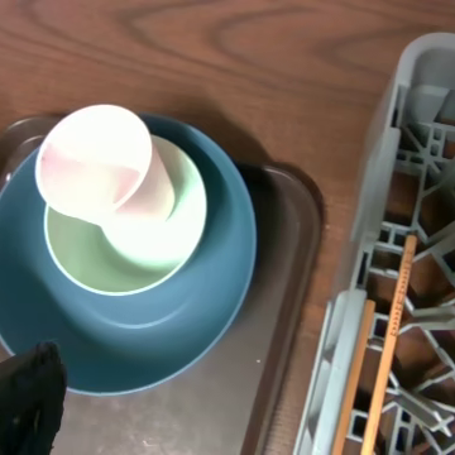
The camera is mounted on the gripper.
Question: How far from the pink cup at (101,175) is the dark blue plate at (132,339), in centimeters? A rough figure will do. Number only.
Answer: 13

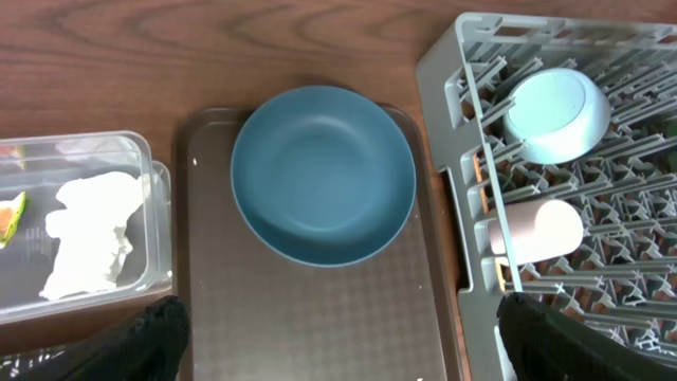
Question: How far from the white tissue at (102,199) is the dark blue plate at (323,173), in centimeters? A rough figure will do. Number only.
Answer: 23

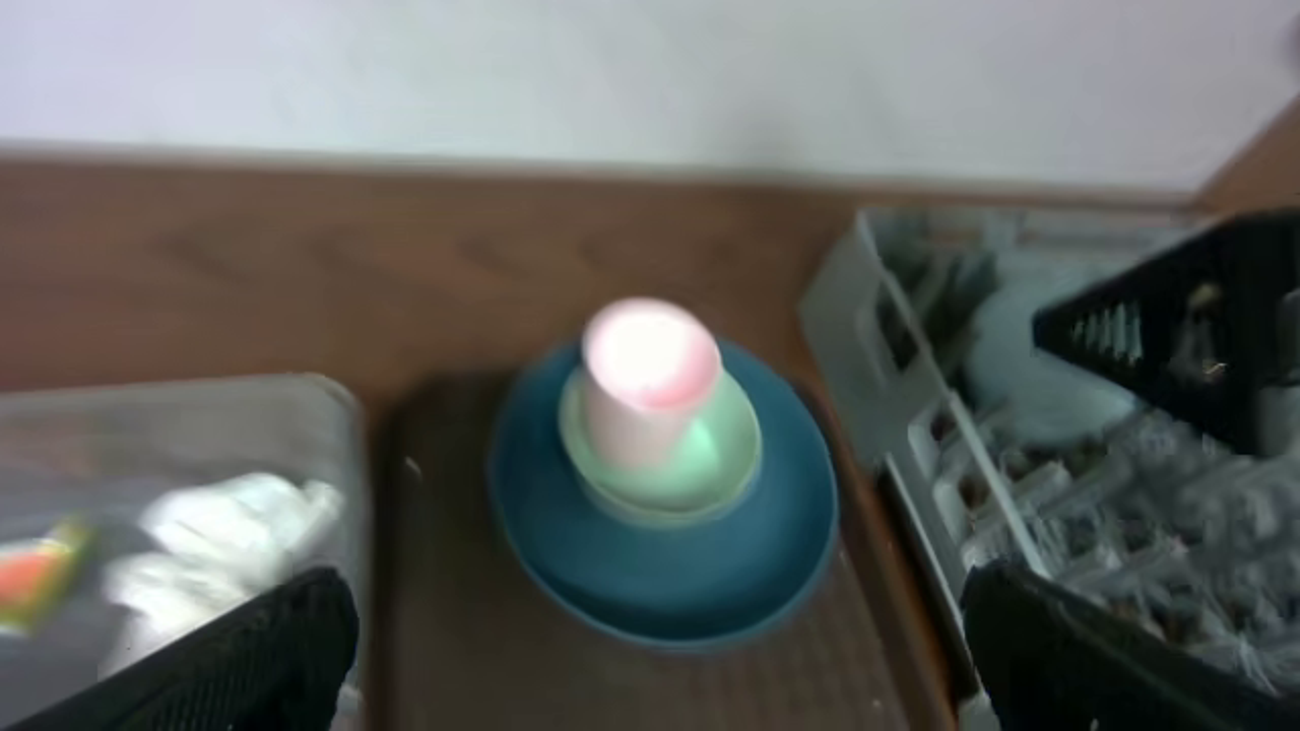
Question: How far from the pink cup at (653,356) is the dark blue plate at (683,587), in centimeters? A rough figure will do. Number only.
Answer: 14

